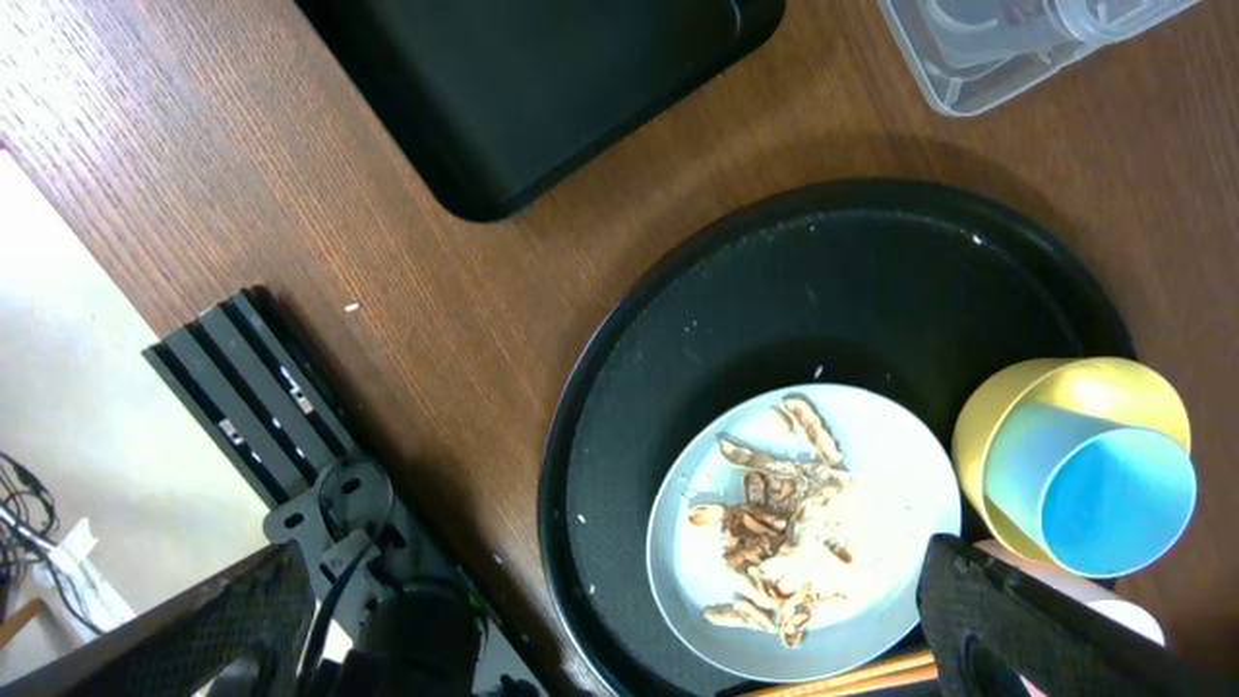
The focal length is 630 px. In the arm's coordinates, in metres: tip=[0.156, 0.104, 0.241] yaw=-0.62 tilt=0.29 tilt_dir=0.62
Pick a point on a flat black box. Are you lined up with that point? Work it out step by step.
Flat black box: pixel (543, 78)
Spot straight below the gripper: (574, 326)
Error right in the picture ~ -0.016 m
Error up in the picture ~ 0.127 m
Picture right, in the arm's axes = (cos(yaw), sin(yaw)) = (cos(-0.62), sin(-0.62)) = (0.814, -0.581)
Picture up, in the arm's axes = (-sin(yaw), cos(yaw)) = (0.581, 0.814)
Move = error right * picture right + error up * picture up = -0.016 * (0.814, -0.581) + 0.127 * (0.581, 0.814) = (0.061, 0.113) m
New position = tip + move = (0.156, 0.104) + (0.061, 0.113) = (0.217, 0.217) m
Distance to move = sqrt(0.061**2 + 0.113**2) = 0.128 m
Lined up (within 0.02 m)? 0.128 >= 0.02, so no
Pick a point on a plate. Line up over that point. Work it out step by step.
Plate: pixel (891, 483)
Spot straight below the gripper: (574, 326)
Error right in the picture ~ 0.190 m
Error up in the picture ~ -0.095 m
Picture right, in the arm's axes = (cos(yaw), sin(yaw)) = (cos(-0.62), sin(-0.62)) = (0.814, -0.581)
Picture up, in the arm's axes = (-sin(yaw), cos(yaw)) = (0.581, 0.814)
Move = error right * picture right + error up * picture up = 0.190 * (0.814, -0.581) + (-0.095) * (0.581, 0.814) = (0.099, -0.188) m
New position = tip + move = (0.156, 0.104) + (0.099, -0.188) = (0.255, -0.084) m
Distance to move = sqrt(0.099**2 + (-0.188)**2) = 0.212 m
Lined up before moving (within 0.02 m)? 0.212 >= 0.02, so no
